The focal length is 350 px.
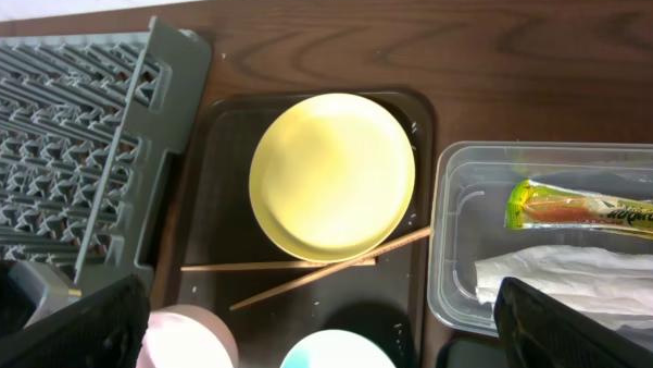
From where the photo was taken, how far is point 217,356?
280 mm

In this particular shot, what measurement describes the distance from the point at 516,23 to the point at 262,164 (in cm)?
31.5

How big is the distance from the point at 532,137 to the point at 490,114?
4.5 cm

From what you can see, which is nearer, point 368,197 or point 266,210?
point 368,197

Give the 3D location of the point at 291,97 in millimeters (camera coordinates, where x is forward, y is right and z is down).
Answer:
(435, -43, -107)

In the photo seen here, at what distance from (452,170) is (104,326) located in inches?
9.64

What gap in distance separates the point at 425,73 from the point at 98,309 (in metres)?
0.383

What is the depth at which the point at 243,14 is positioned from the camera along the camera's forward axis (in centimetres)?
49.3

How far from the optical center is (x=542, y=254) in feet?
0.989

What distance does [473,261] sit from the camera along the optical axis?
33.0 cm

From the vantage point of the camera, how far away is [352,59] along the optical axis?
1.388 ft

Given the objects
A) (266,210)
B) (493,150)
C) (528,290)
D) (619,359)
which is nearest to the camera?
(619,359)

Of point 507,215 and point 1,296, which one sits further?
point 507,215

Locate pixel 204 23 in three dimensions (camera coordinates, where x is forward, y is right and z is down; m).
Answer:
(0.514, -0.181, -0.239)

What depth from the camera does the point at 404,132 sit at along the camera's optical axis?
0.382 metres

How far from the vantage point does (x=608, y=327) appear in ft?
0.932

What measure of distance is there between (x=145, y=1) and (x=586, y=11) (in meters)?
0.601

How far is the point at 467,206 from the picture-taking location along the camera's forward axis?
0.341m

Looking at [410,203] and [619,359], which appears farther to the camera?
[410,203]

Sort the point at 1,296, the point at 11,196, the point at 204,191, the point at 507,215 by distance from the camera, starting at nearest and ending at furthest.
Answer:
the point at 1,296
the point at 507,215
the point at 204,191
the point at 11,196

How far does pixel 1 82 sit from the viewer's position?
58.7 cm

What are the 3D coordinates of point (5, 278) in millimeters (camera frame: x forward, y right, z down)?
(206, -193, 57)

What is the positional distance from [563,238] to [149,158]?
44.3cm
